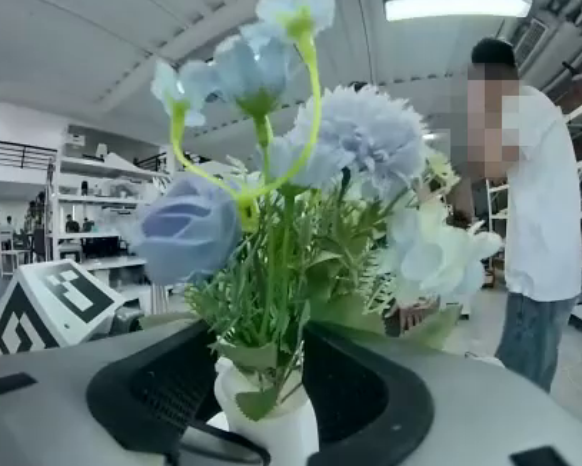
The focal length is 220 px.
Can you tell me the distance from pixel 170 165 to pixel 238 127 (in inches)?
54.88

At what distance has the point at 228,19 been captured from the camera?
1.203 meters

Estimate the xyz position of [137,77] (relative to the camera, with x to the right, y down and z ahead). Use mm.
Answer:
(-1620, -1688, 1638)

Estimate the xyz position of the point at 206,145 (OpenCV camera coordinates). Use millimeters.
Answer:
(-1758, -1865, 4107)

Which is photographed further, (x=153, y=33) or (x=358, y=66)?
(x=358, y=66)

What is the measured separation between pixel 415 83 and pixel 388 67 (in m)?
0.563

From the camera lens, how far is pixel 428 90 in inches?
99.93

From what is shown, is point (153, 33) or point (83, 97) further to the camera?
point (83, 97)

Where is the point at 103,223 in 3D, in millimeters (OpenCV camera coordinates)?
(-2260, -70, 2046)

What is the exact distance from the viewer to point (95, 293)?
4.83 inches

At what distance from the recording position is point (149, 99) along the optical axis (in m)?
2.253

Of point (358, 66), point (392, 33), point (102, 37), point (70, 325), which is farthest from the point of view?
point (358, 66)

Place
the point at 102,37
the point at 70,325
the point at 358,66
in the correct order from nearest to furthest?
the point at 70,325 < the point at 102,37 < the point at 358,66

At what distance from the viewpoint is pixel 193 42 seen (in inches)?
53.02

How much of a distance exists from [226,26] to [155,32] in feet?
2.409

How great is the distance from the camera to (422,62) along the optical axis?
77.97 inches

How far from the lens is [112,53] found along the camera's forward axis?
1.287 meters

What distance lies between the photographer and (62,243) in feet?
5.307

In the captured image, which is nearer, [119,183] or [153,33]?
[153,33]

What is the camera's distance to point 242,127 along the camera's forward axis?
11.672 ft

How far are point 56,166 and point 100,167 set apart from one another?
0.575 metres

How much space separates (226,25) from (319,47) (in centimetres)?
104.1

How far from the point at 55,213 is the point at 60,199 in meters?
0.168
